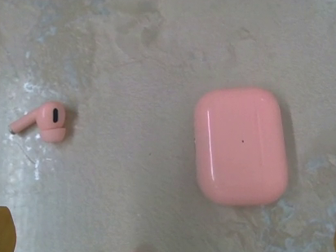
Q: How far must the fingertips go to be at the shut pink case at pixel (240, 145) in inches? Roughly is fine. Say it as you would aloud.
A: three inches
